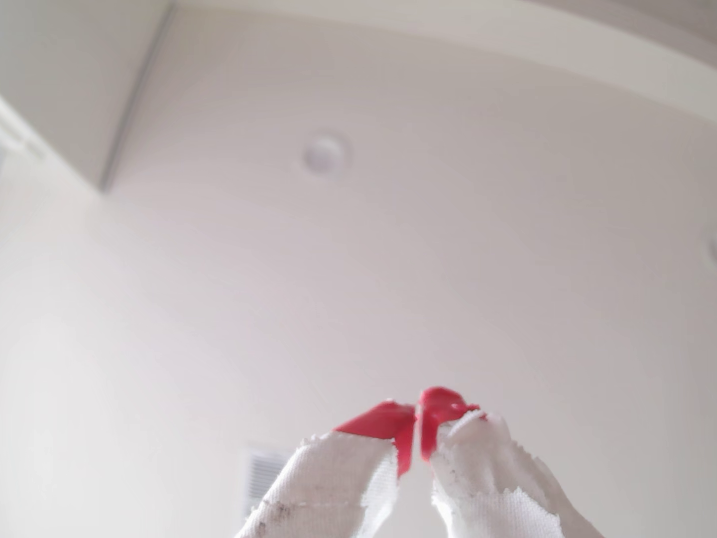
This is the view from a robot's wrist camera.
For this image, determine the depth of the spot at pixel (502,85).
1. 119.4 cm 2. 175.1 cm
1.

For this image, determine the depth of the spot at pixel (426,203).
1. 60.1 cm 2. 115.4 cm 3. 424.9 cm 4. 221.4 cm
2.

For this image, determine the depth of the spot at pixel (456,267).
1. 76.6 cm 2. 113.8 cm 3. 251.2 cm 4. 169.1 cm
2.

For this image, determine the depth of the spot at pixel (348,348).
1. 51.6 cm 2. 111.5 cm
2.

For this image, determine the depth of the spot at pixel (418,373).
1. 111.1 cm 2. 67.5 cm
1.

For this image, determine the depth of the spot at pixel (527,211).
1. 71.5 cm 2. 115.5 cm
2.

Can you measure the spot at pixel (502,85) to the spot at pixel (292,417)?
1. 78.1 cm 2. 128.5 cm
1.

